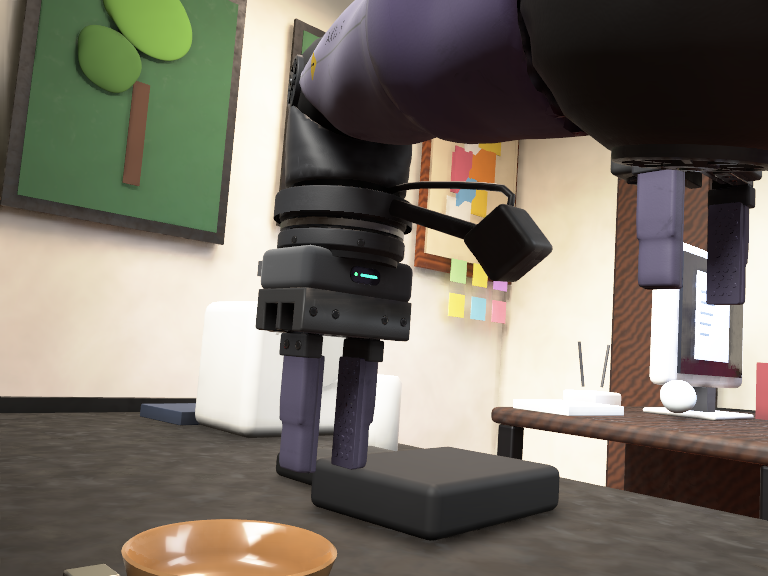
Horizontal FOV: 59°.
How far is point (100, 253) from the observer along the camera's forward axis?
235.6 cm

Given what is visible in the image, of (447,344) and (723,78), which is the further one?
(447,344)

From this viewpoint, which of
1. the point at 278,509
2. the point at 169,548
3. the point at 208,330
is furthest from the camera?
the point at 208,330

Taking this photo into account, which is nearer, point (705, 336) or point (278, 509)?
point (278, 509)

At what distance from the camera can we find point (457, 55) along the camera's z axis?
0.559 feet

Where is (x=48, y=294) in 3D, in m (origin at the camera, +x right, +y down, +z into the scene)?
(-1.110, 0.022, 2.238)

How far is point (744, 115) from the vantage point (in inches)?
5.00

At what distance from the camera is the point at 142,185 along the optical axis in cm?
240.5

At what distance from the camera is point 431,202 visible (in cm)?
342.4

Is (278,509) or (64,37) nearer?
(278,509)

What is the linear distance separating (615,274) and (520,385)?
84.1 cm

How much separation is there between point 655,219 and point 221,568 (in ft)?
1.24

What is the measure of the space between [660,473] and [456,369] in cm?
131.5

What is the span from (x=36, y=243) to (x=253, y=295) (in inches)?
33.11

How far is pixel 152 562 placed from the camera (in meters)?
0.45

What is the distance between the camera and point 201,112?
8.427 ft

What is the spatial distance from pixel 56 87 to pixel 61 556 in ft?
6.76

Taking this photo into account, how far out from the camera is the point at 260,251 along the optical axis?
2802 millimetres

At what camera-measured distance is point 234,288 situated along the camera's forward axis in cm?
271.5

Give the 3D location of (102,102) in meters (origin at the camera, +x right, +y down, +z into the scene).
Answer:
(-0.964, -0.635, 2.315)

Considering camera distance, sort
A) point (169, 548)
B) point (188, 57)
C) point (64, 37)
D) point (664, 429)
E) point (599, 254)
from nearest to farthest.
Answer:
point (169, 548) → point (664, 429) → point (64, 37) → point (188, 57) → point (599, 254)

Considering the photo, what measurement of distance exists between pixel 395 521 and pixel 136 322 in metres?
1.99

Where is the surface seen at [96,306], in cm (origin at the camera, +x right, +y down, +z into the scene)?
(-99.6, 6.4, 234.3)
